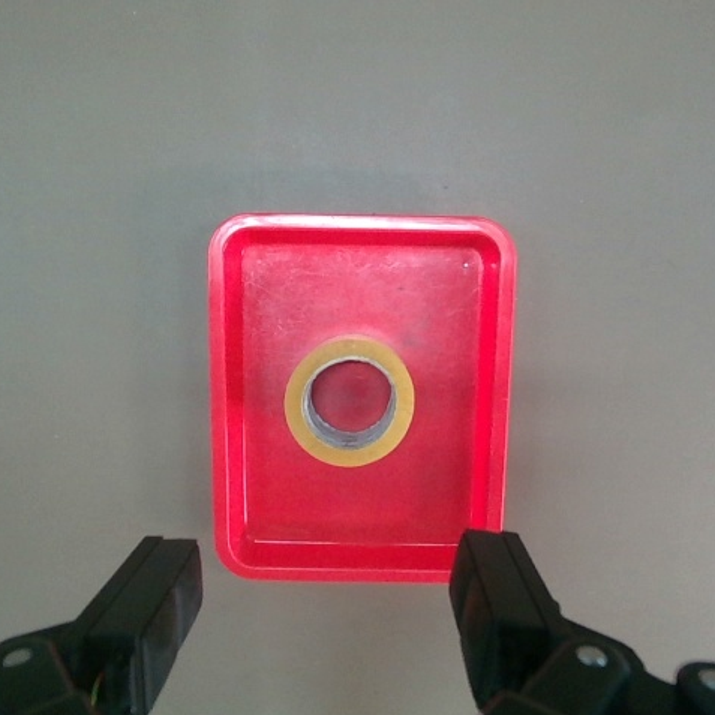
[request] What's the minimum gripper opening that fits around the red tray?
A: 37.6 cm B: 53.3 cm C: 26.5 cm D: 18.7 cm
[reply] C
[request] Can I get the width of the tape seen at (342, 448)?
A: 21.8 cm B: 11.2 cm
[reply] B
[request] What depth does the camera see the tape seen at (342, 448) at?
A: 18.1 cm B: 50.7 cm C: 30.3 cm
[reply] B
[request] Can you measure the tape seen at (342, 448) to the red tray seen at (361, 329)?
A: 5.8 cm B: 11.2 cm
[reply] B
